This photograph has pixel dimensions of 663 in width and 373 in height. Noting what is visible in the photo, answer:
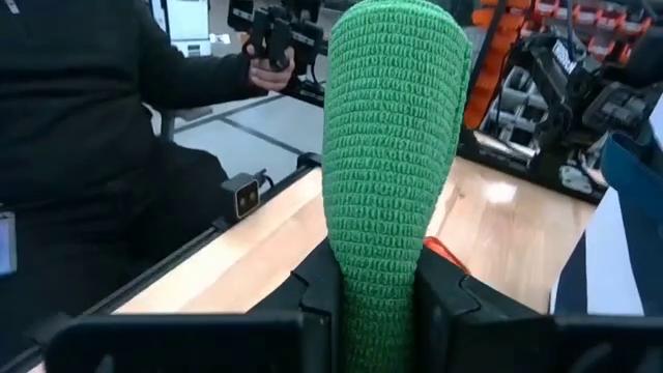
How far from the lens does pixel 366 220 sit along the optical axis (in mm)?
80

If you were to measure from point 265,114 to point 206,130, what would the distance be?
1.844 feet

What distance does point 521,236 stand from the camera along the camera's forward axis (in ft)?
1.669

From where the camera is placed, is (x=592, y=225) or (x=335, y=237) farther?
(x=592, y=225)

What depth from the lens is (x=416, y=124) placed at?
0.078 metres

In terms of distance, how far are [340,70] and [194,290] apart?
1.085ft

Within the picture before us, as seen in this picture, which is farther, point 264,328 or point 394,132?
point 394,132

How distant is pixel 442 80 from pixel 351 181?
0.105ft

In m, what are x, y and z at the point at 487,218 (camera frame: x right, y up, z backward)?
(0.244, -0.044, -0.536)

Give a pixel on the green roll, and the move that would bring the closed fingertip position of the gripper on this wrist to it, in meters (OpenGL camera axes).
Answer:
(391, 155), offset (0.003, 0.026, 0.031)

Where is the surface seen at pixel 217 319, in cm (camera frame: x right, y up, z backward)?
(-1.2, -1.4, -3.6)

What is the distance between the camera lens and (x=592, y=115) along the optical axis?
1.466 ft

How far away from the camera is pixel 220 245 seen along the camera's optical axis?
1.336ft

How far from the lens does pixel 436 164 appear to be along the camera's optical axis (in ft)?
0.267

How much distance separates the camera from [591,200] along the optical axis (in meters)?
0.620

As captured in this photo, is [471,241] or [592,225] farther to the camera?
[471,241]

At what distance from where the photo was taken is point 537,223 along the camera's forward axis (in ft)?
1.785

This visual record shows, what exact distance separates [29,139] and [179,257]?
28.4cm
